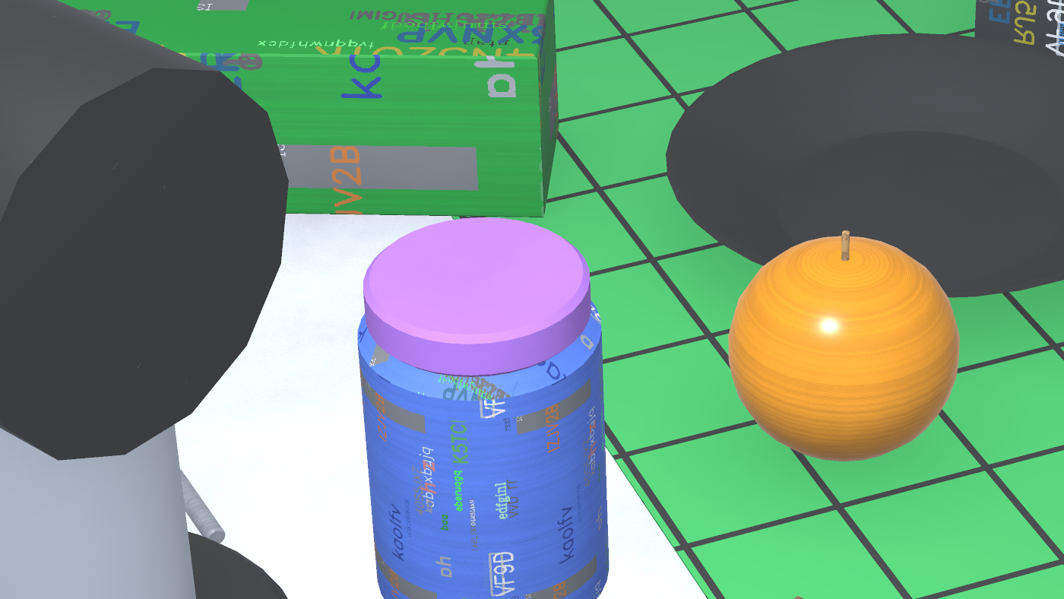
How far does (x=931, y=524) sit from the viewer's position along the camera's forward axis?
1.024m

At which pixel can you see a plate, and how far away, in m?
(887,156), 1.208 m

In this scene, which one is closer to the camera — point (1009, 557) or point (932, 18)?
point (1009, 557)

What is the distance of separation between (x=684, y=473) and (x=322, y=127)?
0.215 m

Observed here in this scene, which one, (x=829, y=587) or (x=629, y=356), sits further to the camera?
(x=629, y=356)

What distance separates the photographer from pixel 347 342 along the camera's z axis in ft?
3.693

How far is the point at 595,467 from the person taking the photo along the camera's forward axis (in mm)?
965

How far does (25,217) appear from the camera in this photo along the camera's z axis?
773mm

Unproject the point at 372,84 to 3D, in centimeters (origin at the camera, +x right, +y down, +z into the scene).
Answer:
(-5.9, -7.9, 116.2)

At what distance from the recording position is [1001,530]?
1020 millimetres

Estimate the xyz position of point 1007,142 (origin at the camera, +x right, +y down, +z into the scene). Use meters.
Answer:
(0.182, -0.060, 1.212)

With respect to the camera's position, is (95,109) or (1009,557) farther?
(1009,557)

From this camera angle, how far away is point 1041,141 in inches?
47.48

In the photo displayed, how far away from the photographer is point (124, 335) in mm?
815

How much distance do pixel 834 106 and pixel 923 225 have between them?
8.2 cm

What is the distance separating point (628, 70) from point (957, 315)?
0.707 feet

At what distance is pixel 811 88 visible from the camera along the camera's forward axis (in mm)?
1230

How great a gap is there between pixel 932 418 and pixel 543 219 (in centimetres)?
21.0
